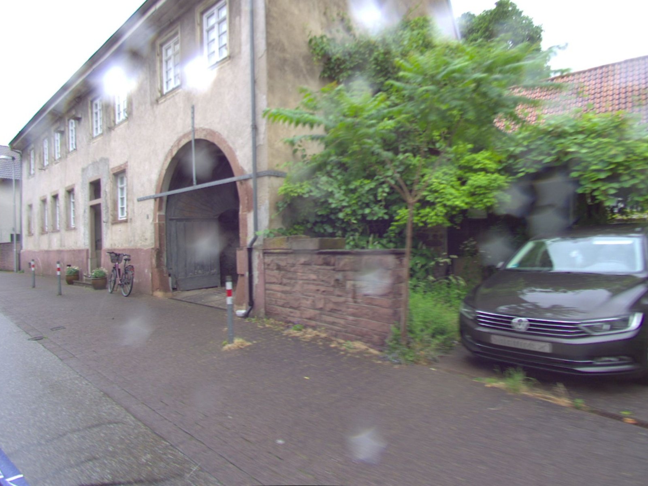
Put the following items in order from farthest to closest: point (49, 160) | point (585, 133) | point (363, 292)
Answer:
point (49, 160) > point (585, 133) > point (363, 292)

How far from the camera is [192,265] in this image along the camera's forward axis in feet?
35.5

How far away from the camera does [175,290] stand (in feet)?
35.2

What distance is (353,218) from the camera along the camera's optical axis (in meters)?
7.65

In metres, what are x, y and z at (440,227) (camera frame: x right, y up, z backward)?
(2.41, 0.32, -8.57)

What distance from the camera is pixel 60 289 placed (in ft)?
40.6

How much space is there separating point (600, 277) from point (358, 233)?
390cm

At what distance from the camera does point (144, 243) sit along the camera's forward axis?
10.8 metres

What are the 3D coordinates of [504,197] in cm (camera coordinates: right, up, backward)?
(296, 72, -681)

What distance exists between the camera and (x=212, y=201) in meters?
11.1

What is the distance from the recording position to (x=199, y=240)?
1089 centimetres

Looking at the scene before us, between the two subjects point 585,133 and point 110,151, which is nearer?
point 585,133

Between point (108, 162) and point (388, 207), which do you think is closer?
point (388, 207)

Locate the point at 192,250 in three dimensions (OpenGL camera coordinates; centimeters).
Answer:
(-359, -21, -1083)

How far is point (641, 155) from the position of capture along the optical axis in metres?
6.11

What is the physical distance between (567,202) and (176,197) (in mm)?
9220

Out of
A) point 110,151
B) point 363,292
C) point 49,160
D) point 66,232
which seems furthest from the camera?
point 49,160

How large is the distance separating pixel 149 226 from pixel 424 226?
23.2ft

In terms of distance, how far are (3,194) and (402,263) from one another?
115ft

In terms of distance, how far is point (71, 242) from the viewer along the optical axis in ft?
49.5

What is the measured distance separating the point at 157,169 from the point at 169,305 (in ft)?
11.6

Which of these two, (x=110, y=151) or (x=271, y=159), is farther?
(x=110, y=151)

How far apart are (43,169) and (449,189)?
62.4 feet
